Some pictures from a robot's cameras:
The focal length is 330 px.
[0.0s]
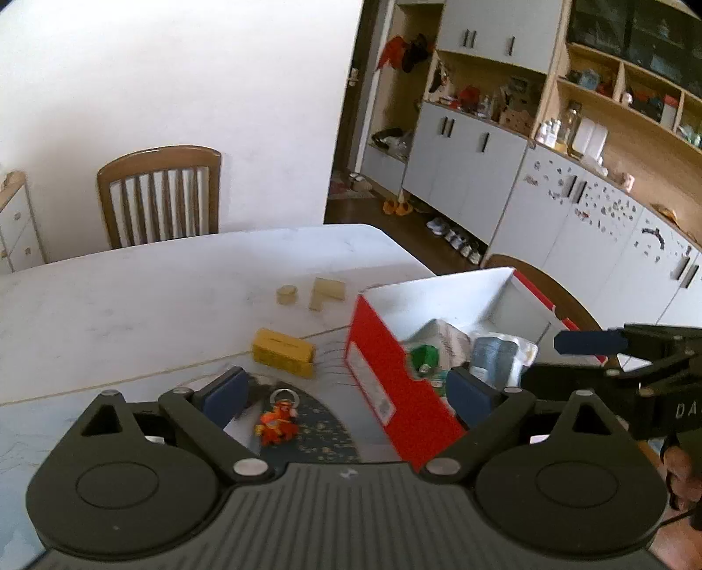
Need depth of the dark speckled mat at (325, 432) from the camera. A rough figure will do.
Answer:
Roughly 33 centimetres.
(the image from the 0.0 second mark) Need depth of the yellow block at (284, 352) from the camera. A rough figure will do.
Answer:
Roughly 37 centimetres.
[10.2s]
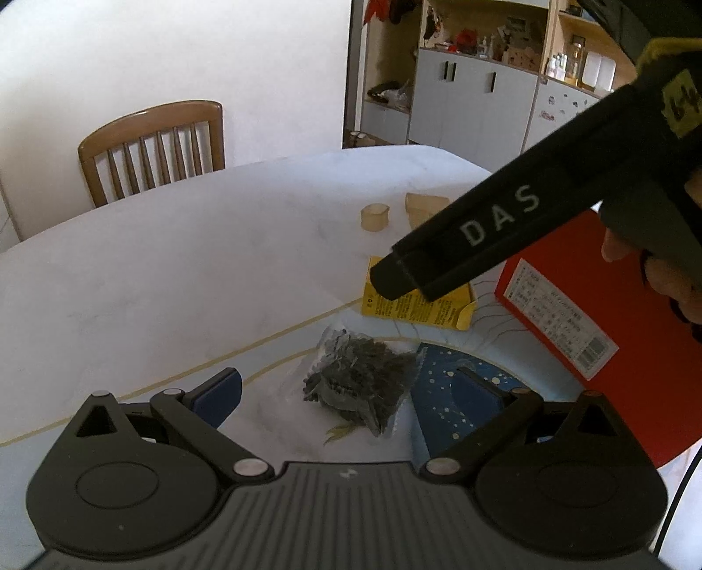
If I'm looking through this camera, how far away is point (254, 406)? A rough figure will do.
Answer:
Roughly 17 centimetres.
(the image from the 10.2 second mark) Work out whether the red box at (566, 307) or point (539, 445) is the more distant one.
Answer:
The red box at (566, 307).
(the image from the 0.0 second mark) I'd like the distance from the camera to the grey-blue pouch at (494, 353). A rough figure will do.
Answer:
Roughly 36 centimetres.
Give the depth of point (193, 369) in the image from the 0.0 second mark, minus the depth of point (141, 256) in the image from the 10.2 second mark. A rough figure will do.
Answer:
9 centimetres.
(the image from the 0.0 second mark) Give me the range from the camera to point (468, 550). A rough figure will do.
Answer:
Roughly 4 centimetres.
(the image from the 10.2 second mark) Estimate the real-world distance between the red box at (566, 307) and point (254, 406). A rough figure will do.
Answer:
Roughly 21 centimetres.
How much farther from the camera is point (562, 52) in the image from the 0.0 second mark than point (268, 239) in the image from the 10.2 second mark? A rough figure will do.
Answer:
95 centimetres.
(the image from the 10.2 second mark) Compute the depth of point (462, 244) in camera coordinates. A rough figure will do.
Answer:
Roughly 10 centimetres.
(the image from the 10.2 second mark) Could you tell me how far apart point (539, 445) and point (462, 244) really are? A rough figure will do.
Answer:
Roughly 6 centimetres.
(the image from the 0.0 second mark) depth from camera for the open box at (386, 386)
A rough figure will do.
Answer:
Roughly 32 centimetres.
